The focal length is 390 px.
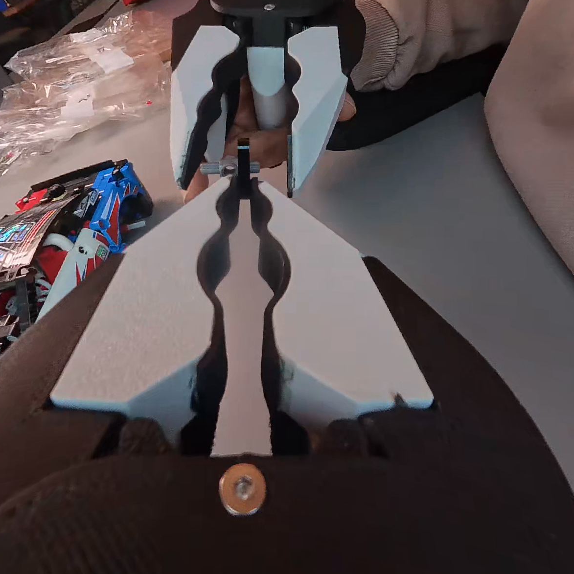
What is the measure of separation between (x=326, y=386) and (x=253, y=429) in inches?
5.84

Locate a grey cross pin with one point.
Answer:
(230,168)

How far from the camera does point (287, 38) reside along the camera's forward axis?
0.195m

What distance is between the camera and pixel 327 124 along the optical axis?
0.156 metres

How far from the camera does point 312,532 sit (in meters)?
0.053

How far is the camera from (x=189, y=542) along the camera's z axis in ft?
0.166

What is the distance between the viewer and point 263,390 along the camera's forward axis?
209 millimetres

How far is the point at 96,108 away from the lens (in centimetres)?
46.7

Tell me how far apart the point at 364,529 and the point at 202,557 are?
19 mm

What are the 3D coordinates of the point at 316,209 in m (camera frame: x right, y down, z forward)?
(0.019, -0.060, 0.287)

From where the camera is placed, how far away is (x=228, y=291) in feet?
0.869

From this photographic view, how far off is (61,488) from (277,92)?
0.224 meters

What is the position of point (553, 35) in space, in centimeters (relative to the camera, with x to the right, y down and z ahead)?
(14.5, -14.1, 21.3)

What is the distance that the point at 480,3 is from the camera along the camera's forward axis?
281mm
